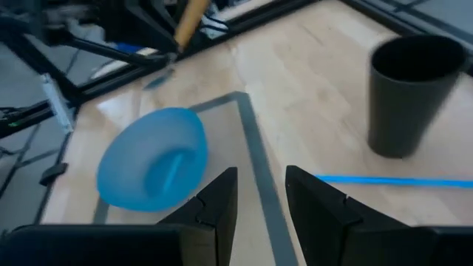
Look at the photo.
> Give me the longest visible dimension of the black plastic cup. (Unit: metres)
Approx. 0.136 meters.
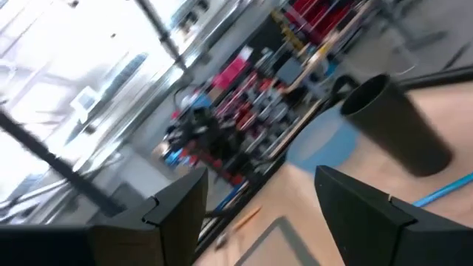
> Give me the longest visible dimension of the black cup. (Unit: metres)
Approx. 0.143 meters.
